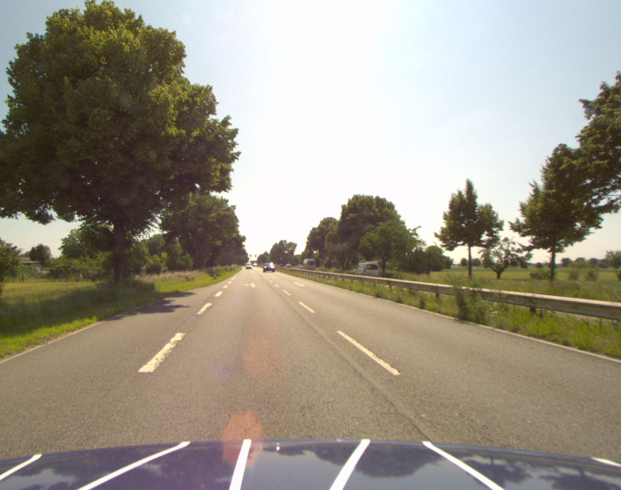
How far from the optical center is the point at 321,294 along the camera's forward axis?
1767 cm

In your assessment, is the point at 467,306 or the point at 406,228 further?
the point at 406,228

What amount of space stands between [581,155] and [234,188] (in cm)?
1755

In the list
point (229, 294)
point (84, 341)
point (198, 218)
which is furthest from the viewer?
point (198, 218)

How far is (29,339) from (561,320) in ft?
40.2

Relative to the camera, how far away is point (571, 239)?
28670mm

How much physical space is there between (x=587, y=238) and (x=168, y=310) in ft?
96.4

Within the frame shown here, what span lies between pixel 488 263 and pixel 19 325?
196 feet

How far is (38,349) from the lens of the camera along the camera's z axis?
6097 mm

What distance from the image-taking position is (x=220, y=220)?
44112mm

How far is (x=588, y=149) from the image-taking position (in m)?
19.0

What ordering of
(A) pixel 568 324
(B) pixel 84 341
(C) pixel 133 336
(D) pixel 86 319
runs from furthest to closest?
(D) pixel 86 319 > (A) pixel 568 324 > (C) pixel 133 336 > (B) pixel 84 341

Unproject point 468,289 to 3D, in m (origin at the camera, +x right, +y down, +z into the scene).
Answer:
(3.84, 1.15, 9.68)

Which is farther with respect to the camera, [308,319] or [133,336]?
[308,319]

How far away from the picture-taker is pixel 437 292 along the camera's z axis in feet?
41.5

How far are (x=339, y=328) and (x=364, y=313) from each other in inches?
107

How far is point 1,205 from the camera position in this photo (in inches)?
497

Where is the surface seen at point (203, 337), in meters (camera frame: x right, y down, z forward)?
(-2.50, 2.13, 7.67)

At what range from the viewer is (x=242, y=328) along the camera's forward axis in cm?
866

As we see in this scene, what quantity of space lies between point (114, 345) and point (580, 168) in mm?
20674

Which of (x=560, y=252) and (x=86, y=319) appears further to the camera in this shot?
(x=560, y=252)

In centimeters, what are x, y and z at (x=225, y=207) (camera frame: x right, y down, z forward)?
(-1226, -532, 4824)

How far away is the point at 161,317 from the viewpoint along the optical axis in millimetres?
10490
